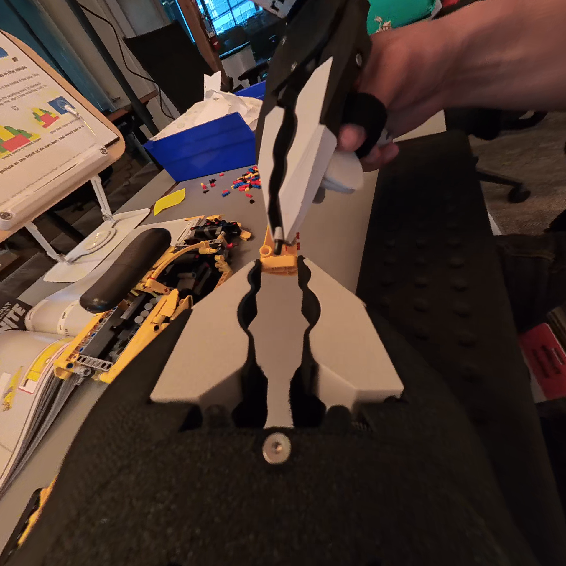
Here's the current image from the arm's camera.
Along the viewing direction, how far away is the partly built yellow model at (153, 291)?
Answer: Roughly 24.2 cm from the viewpoint.
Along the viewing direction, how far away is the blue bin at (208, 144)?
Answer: Roughly 50.2 cm from the viewpoint.
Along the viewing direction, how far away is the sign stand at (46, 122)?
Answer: Roughly 40.1 cm from the viewpoint.
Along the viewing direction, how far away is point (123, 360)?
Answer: Roughly 19.8 cm from the viewpoint.
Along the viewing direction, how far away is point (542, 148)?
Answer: Roughly 121.2 cm from the viewpoint.
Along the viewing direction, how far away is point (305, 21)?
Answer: Roughly 15.3 cm from the viewpoint.
